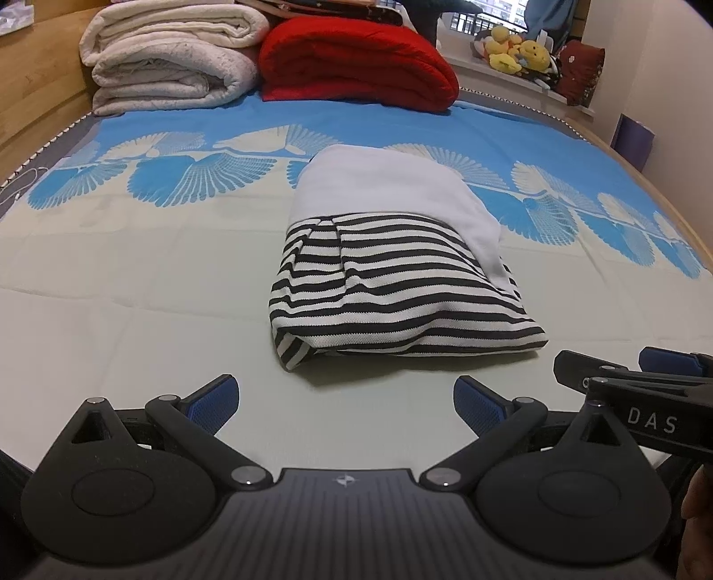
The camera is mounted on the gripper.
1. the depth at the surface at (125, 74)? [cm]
Depth: 63.3 cm.
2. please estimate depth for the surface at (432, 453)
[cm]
Roughly 24.1 cm.
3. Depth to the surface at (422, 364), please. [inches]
11.7 in from the camera.
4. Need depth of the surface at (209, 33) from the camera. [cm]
It's 63.4 cm away.
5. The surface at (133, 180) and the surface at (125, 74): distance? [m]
Around 0.558 m, point to point.
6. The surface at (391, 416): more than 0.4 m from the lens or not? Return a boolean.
false
